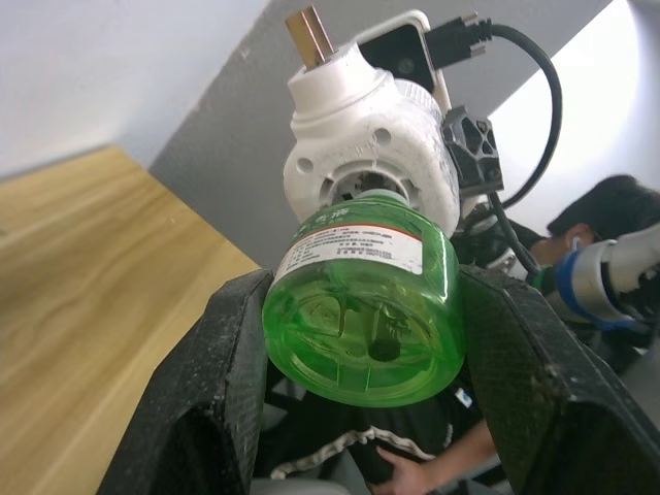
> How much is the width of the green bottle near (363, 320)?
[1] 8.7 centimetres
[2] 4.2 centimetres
2
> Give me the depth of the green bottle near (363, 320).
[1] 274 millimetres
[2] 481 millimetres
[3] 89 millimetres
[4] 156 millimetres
3
